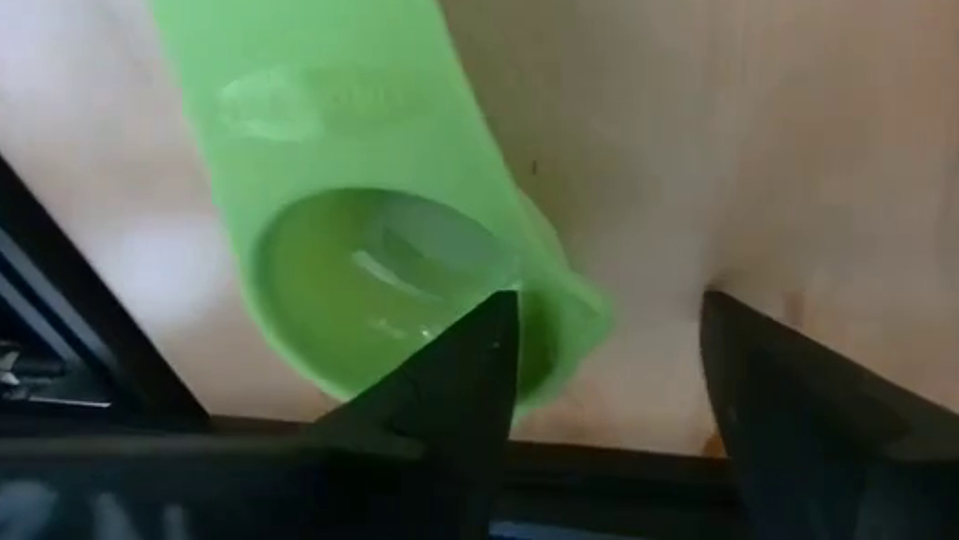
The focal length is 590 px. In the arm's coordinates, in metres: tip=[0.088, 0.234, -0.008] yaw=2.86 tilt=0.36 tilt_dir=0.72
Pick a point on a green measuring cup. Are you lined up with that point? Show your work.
Green measuring cup: at (380, 267)
Where the gripper would land: (620, 306)
Gap right in the image ≈ -0.042 m
Gap up in the image ≈ 0.010 m
Image right, in the arm's axes = (cos(yaw), sin(yaw)) = (cos(2.86), sin(2.86)) = (-0.961, 0.278)
Image up, in the arm's axes = (-sin(yaw), cos(yaw)) = (-0.278, -0.961)
Move = gap right × image right + gap up × image up = -0.042 × (-0.961, 0.278) + 0.010 × (-0.278, -0.961) = (0.038, -0.021) m
New position = tip + move = (0.088, 0.234) + (0.038, -0.021) = (0.126, 0.213) m
Distance to move = √(0.038² + (-0.021)²) = 0.043 m
Lined up (within 0.02 m)? 0.043 ≥ 0.02, so no
